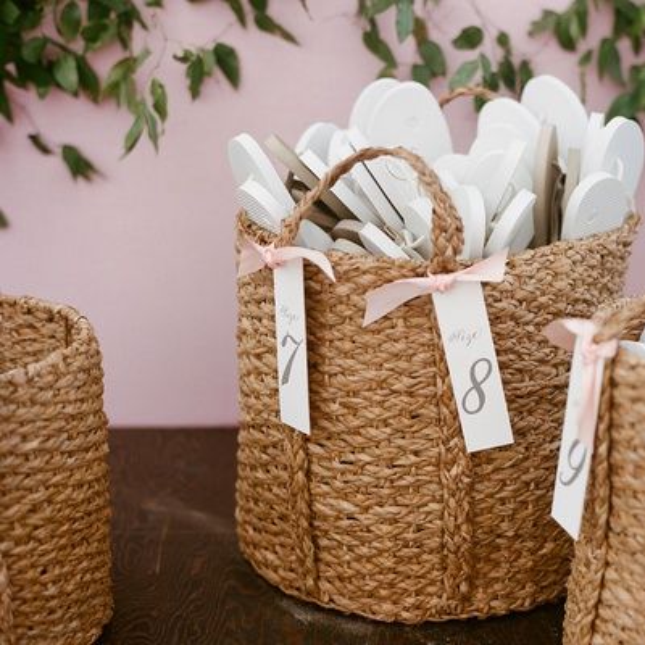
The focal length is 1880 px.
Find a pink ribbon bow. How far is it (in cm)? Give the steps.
Position in the image: (431, 286)
Endpoints: (366, 305), (507, 260)
Span in the image = sqrt((507 - 366)**2 + (305 - 260)**2) = 148 px
Actual span ~ 13.4 cm
Distance from the camera = focal length * actual span / span in the image = 1880 * 13.4 / 148 = 170.2 cm
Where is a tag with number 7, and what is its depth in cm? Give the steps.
Position in the image: (287, 321)
Endpoints: (279, 249), (300, 431)
Span in the image = sqrt((300 - 279)**2 + (431 - 249)**2) = 183 px
Actual span ~ 17.2 cm
Distance from the camera = focal length * actual span / span in the image = 1880 * 17.2 / 183 = 176.7 cm
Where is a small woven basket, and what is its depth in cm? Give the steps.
Position in the image: (408, 436)
Endpoints: (353, 610), (447, 197)
Span in the image = sqrt((447 - 353)**2 + (610 - 197)**2) = 424 px
Actual span ~ 40.5 cm
Distance from the camera = focal length * actual span / span in the image = 1880 * 40.5 / 424 = 179.6 cm
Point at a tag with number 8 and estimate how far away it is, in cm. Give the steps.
Position in the image: (473, 366)
Endpoints: (457, 284), (491, 447)
Span in the image = sqrt((491 - 457)**2 + (447 - 284)**2) = 167 px
Actual span ~ 15.2 cm
Distance from the camera = focal length * actual span / span in the image = 1880 * 15.2 / 167 = 171.1 cm
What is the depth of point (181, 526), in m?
2.041
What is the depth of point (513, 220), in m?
1.761
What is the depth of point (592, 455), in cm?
160.2
